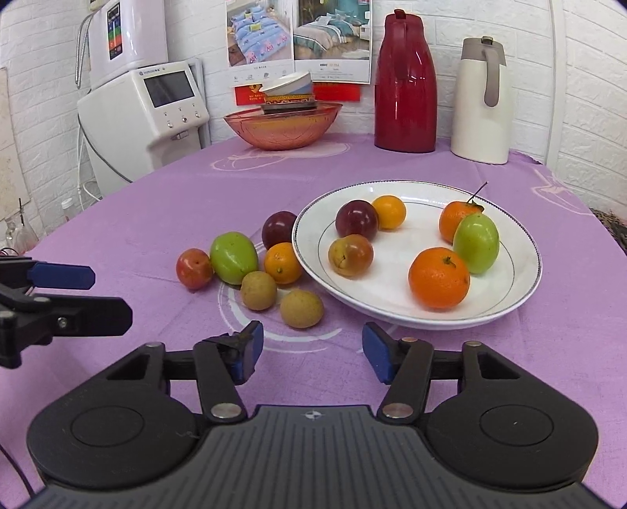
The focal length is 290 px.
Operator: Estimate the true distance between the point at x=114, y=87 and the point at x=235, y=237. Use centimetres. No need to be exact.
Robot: 75 centimetres
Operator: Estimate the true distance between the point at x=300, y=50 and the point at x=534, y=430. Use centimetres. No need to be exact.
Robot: 76 centimetres
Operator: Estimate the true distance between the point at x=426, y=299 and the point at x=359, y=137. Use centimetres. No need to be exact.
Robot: 56 centimetres
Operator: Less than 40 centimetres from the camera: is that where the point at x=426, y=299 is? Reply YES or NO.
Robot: YES
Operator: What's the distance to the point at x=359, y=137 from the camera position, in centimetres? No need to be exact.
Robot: 64 centimetres
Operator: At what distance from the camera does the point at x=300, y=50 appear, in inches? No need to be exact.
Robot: 23 inches
